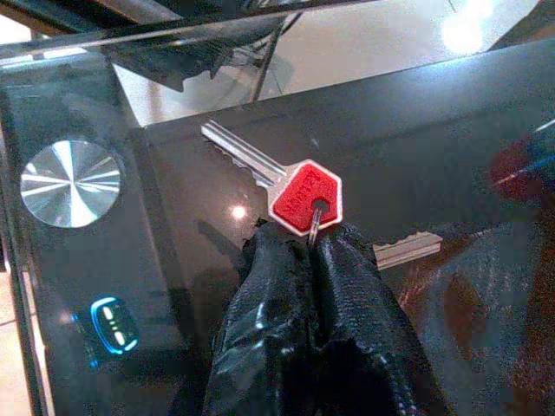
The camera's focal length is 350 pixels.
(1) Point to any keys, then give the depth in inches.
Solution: 282,186, 4.0 in
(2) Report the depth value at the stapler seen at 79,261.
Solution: Not visible.
